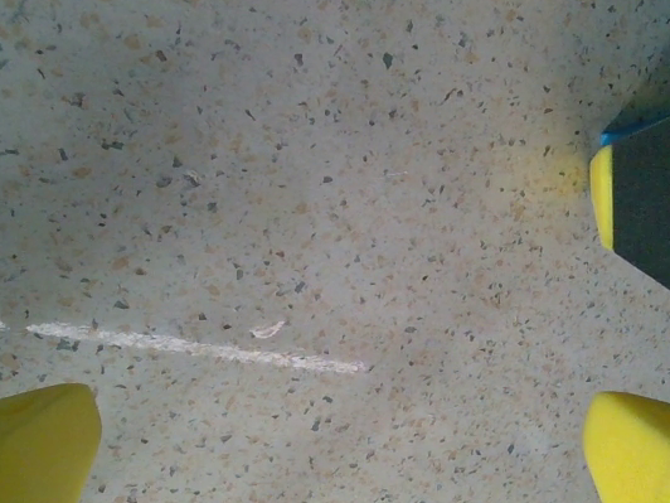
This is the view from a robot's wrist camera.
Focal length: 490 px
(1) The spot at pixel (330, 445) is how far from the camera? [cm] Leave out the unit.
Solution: 18.1
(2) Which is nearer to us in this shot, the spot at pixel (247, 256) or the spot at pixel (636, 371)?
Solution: spot at pixel (247, 256)
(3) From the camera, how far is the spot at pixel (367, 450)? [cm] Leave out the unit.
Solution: 18.9
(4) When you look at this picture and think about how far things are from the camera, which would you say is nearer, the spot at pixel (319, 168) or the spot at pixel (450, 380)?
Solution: spot at pixel (319, 168)
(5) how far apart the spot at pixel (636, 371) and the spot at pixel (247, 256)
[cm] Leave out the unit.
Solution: 20.6
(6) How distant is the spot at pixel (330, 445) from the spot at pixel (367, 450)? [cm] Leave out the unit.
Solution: 1.6
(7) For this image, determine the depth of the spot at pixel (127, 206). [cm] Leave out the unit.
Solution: 13.0
